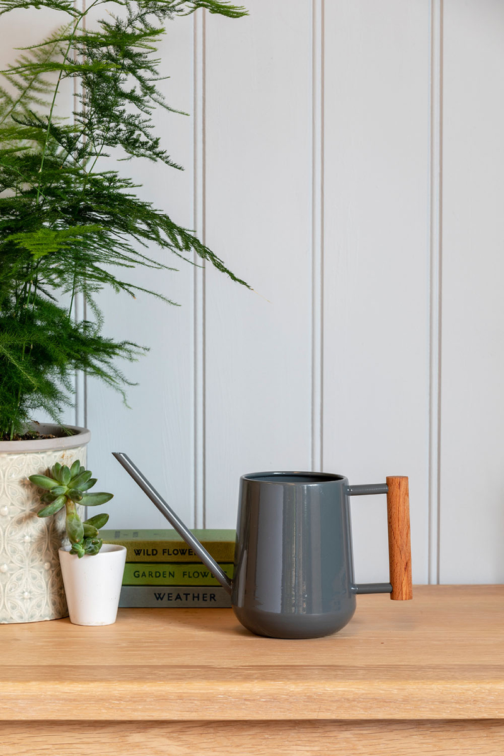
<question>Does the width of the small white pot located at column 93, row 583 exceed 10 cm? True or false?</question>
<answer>False</answer>
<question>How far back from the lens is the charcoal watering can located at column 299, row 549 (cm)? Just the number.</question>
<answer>91.2</answer>
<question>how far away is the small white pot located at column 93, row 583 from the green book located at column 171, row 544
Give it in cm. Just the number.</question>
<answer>9.7</answer>
